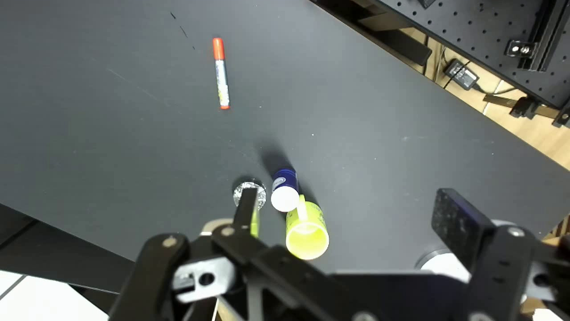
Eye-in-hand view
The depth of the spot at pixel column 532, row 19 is 54.2 cm.
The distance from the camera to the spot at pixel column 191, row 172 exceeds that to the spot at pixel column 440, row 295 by 62.3 cm.
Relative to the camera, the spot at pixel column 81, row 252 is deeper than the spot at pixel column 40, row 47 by 48.9 cm.
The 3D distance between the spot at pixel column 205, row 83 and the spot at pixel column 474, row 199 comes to 63.7 cm.
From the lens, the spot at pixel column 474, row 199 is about 73.7 cm away.
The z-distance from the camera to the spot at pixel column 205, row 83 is 64.3 cm.
